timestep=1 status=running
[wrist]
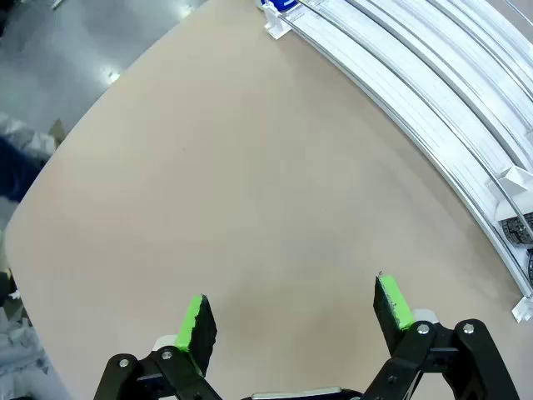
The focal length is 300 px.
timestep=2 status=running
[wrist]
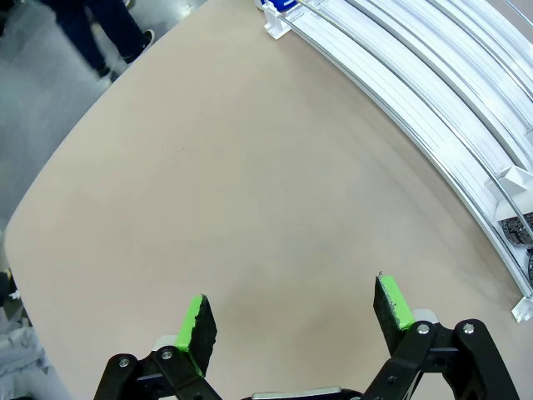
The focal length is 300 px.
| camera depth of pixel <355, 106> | 25 centimeters |
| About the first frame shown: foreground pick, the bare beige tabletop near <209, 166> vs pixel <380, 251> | pixel <380, 251> |
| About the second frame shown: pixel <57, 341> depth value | 29 centimeters |
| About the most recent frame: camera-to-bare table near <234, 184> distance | 26 centimeters |
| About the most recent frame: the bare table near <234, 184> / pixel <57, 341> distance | 31 centimeters |
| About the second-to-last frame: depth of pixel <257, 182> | 26 centimeters |
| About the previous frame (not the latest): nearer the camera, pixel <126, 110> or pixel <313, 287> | pixel <313, 287> |
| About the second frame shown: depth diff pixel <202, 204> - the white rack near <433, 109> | 5 centimeters |
